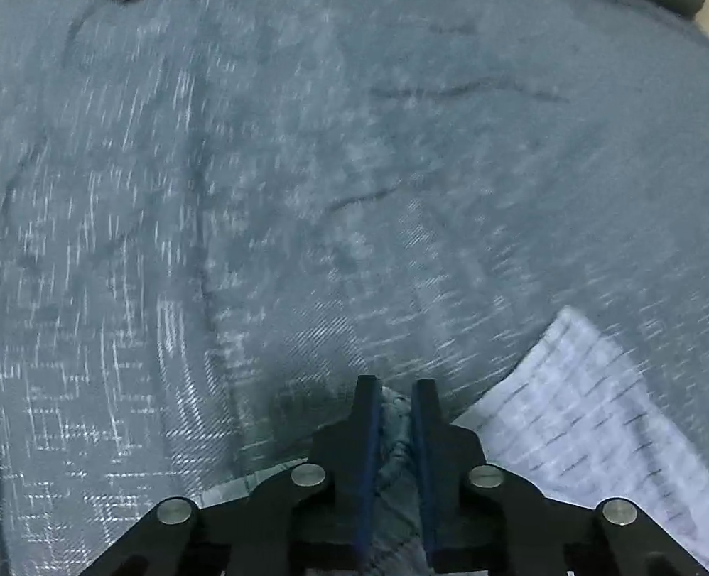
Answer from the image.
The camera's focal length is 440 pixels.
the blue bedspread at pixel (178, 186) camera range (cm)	19.4
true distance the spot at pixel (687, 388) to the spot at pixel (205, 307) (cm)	25.8
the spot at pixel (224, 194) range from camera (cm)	19.7
